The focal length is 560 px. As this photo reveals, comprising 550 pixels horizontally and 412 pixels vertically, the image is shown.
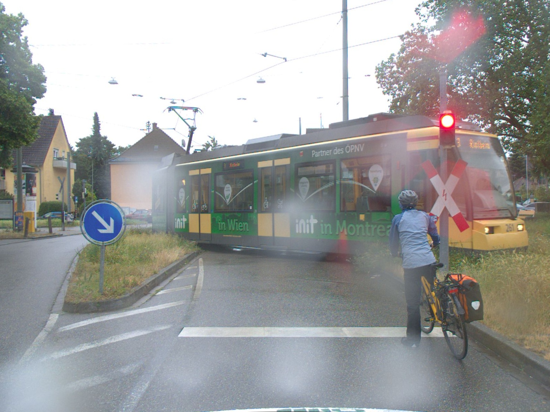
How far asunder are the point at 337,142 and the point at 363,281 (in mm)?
4210

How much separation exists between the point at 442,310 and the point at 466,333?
52 cm

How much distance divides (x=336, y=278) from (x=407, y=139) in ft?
11.3

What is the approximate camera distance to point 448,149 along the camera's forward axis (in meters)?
11.5

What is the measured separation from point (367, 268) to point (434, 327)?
6282 millimetres

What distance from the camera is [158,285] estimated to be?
10477 millimetres

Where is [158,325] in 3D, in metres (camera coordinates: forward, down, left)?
(8.66, 1.77, 1.81)

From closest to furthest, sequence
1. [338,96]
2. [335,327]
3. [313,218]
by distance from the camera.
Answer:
[335,327]
[313,218]
[338,96]

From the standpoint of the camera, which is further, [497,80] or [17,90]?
[497,80]

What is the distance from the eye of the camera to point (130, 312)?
8172 millimetres

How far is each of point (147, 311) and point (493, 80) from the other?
101 ft

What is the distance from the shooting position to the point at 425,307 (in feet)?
20.0

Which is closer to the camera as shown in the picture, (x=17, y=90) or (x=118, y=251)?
(x=118, y=251)

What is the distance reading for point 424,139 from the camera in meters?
11.9

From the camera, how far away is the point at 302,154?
14.9 meters

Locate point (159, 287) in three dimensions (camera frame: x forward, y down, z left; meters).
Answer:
(10.00, 1.39, 2.07)

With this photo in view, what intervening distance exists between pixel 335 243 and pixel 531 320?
758cm

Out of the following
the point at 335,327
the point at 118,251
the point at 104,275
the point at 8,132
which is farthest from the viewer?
the point at 8,132

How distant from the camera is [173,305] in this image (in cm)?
870

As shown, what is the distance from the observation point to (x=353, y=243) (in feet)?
43.7

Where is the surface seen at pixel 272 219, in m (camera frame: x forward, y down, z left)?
(15.93, 0.37, 0.09)

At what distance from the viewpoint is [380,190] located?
32.9 ft

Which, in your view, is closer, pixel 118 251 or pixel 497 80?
pixel 118 251
